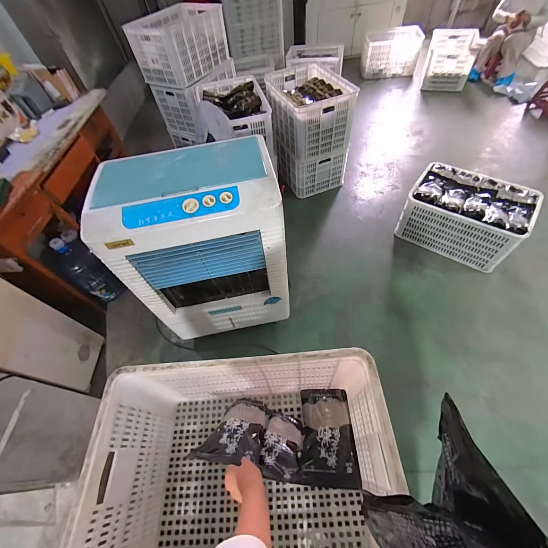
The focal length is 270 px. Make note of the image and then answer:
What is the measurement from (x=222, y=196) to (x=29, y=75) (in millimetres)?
1779

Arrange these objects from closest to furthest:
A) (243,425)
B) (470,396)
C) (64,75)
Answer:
(243,425) → (470,396) → (64,75)

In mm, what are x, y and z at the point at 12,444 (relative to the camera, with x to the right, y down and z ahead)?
(-894, 583, 908)

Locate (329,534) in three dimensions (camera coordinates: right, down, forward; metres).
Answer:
(0.145, 0.679, 0.695)

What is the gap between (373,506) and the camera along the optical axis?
0.391 m

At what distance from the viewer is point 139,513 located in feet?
2.161

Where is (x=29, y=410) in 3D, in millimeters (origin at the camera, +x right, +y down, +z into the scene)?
(-887, 497, 968)

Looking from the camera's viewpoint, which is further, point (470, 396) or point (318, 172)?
point (318, 172)

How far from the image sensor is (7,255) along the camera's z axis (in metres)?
1.203

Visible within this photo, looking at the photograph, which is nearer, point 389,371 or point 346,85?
point 389,371

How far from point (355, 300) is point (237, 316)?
643mm

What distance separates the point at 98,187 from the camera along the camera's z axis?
2.815ft

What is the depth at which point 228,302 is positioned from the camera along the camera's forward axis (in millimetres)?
1246

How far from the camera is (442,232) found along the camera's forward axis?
5.326 feet

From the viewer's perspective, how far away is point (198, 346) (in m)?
1.514

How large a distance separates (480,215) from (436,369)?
873 mm

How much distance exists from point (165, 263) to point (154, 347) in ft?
2.627

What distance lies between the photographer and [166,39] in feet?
5.772

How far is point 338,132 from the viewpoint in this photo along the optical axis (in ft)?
5.955

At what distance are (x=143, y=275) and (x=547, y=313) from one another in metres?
2.133

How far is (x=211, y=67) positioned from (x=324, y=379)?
8.000 feet

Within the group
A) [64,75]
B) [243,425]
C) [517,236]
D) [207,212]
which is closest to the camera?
[243,425]

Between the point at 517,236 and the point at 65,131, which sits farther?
the point at 65,131
